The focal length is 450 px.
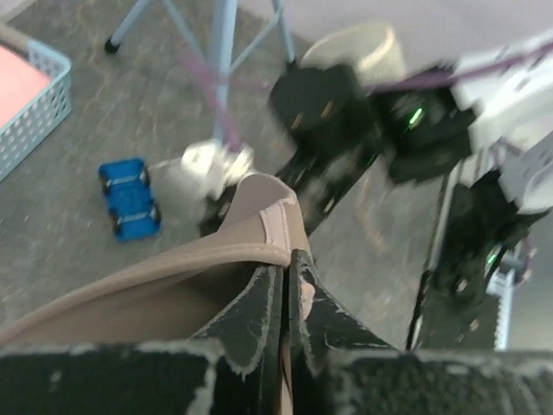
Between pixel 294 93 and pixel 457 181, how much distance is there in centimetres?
50.2

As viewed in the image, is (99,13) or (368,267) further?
(99,13)

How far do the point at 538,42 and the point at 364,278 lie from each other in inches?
14.15

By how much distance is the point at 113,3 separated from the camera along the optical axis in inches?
29.33

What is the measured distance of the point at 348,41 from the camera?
0.73 metres

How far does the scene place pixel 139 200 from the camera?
0.55 m

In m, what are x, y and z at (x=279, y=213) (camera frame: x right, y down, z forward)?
(0.001, 0.002, 0.141)

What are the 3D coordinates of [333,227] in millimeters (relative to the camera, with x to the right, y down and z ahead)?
(81, 28, 630)

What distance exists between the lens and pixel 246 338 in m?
0.08

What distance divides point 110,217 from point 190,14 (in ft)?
1.36

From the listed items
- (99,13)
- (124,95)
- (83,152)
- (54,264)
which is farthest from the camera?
(99,13)

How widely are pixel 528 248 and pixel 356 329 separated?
70.9 centimetres

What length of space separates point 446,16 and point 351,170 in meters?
0.51

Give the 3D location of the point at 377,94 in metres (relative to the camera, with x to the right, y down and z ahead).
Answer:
(0.084, -0.093, 0.367)

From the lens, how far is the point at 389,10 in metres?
0.76

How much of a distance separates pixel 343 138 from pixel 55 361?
307 mm

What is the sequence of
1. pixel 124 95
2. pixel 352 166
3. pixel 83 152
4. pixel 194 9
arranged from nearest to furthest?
1. pixel 352 166
2. pixel 83 152
3. pixel 124 95
4. pixel 194 9

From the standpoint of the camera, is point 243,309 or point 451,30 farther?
point 451,30

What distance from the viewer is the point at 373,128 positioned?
0.33m

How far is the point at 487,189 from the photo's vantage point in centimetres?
56.9

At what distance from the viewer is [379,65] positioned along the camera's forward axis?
682 millimetres

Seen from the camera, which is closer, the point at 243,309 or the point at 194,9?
the point at 243,309

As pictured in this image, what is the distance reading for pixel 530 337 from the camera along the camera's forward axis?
613 millimetres
